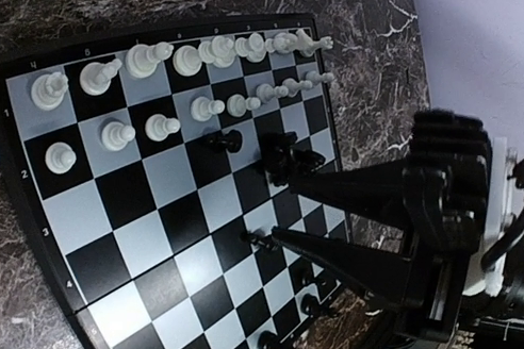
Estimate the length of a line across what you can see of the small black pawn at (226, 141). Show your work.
Real size ≈ 2.4 cm
Endpoints: (205, 141), (242, 141)
Size in the image = 242 − 205 = 37 px
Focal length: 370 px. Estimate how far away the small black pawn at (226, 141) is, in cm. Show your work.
Depth = focal length × real size / size in the image = 370 × 2.4 / 37 = 24.0 cm
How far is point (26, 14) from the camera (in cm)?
15.2
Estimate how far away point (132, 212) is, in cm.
19.7
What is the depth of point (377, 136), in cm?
45.7
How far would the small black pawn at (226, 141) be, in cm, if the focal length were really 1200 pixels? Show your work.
Depth = focal length × real size / size in the image = 1200 × 2.4 / 37 = 77.8 cm
